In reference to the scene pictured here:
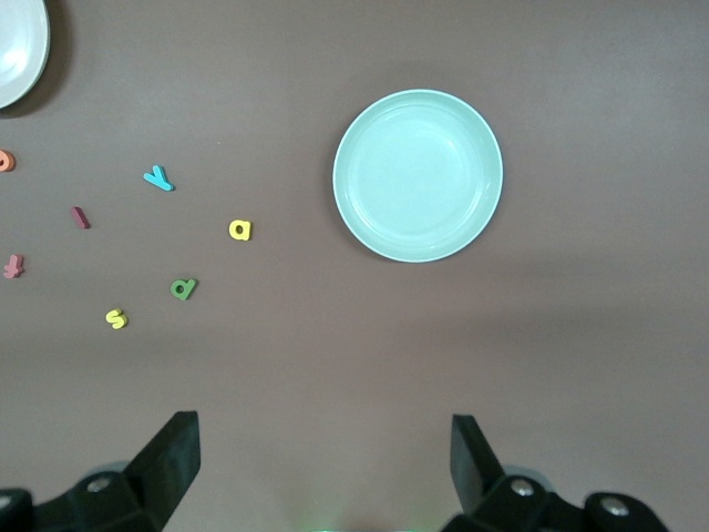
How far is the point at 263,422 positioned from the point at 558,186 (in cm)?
50.5

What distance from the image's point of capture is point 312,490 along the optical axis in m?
0.634

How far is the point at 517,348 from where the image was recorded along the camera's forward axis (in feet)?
1.894

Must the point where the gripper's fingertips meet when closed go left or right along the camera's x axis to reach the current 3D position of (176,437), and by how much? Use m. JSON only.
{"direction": "left", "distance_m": 0.044}

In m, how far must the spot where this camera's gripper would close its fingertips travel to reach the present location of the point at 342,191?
0.379

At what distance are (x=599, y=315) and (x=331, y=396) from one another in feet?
1.237

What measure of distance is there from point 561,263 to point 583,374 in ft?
0.537

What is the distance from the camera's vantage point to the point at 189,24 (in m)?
0.485

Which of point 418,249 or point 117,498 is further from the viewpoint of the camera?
point 418,249

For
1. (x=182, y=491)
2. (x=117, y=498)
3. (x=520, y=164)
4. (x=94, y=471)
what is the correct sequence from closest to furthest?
(x=117, y=498)
(x=182, y=491)
(x=520, y=164)
(x=94, y=471)

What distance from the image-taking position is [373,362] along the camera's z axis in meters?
0.583

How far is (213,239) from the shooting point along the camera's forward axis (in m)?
0.545

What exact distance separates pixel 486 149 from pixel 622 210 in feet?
0.641

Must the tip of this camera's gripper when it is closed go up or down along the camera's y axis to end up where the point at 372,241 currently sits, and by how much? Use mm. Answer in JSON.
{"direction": "up", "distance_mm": 92}

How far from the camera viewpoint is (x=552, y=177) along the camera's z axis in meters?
0.524

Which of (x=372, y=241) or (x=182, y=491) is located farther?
(x=372, y=241)

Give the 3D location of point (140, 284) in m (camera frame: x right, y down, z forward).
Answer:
(-0.285, 0.022, 0.559)

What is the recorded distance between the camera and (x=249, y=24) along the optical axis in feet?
1.591

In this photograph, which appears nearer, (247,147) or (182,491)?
(182,491)

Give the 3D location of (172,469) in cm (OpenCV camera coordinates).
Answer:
(-5.5, 6.0, 12.6)

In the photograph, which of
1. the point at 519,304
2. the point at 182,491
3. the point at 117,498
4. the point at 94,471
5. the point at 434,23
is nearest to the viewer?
the point at 117,498

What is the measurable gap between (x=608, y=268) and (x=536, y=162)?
0.560 feet

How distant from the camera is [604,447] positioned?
2.009ft

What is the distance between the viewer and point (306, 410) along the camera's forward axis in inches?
23.70

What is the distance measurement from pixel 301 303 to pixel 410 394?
19.7cm

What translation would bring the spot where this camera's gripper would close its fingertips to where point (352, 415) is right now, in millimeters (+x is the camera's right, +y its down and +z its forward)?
(4, 148, 439)

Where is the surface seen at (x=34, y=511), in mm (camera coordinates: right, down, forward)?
(-76, 57, 100)
